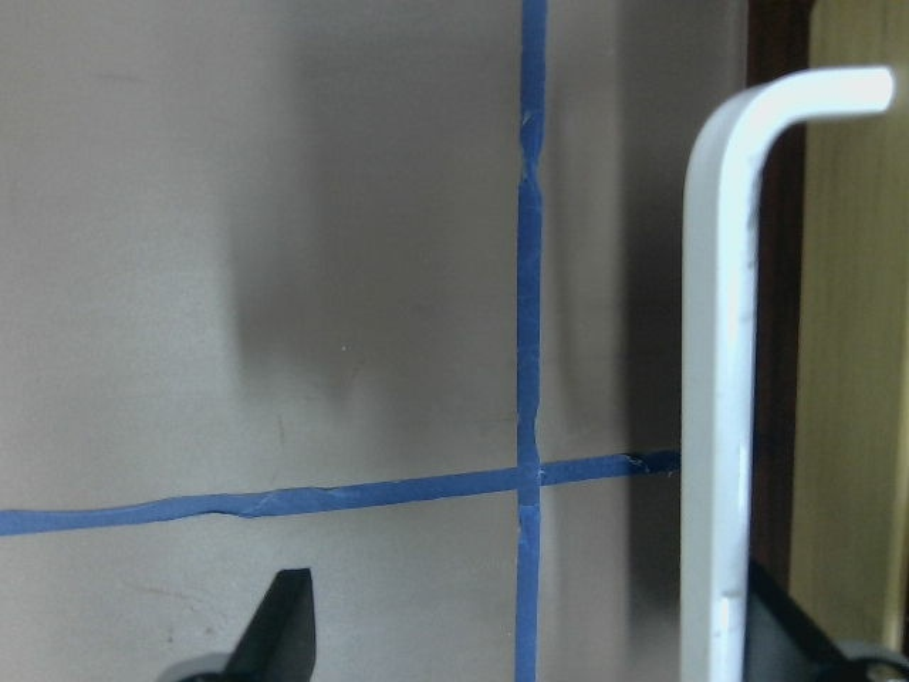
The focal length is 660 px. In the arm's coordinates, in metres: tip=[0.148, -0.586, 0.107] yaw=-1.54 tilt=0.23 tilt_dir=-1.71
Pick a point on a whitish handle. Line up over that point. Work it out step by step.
Whitish handle: pixel (733, 142)
Spot straight below the gripper: (427, 443)
Offset right in the image ≈ 0.049 m
Offset up in the image ≈ 0.103 m
Image right, in the arm's axes = (cos(yaw), sin(yaw)) = (cos(-1.54), sin(-1.54)) = (0.031, -1.000)
Image up, in the arm's axes = (-sin(yaw), cos(yaw)) = (1.000, 0.031)
Move = offset right * image right + offset up * image up = 0.049 * (0.031, -1.000) + 0.103 * (1.000, 0.031) = (0.105, -0.046) m
Goal = tip + move = (0.148, -0.586) + (0.105, -0.046) = (0.253, -0.632) m
Length of the move = sqrt(0.105^2 + (-0.046)^2) = 0.115 m
Lined up already (within 0.02 m)? 0.115 >= 0.02, so no
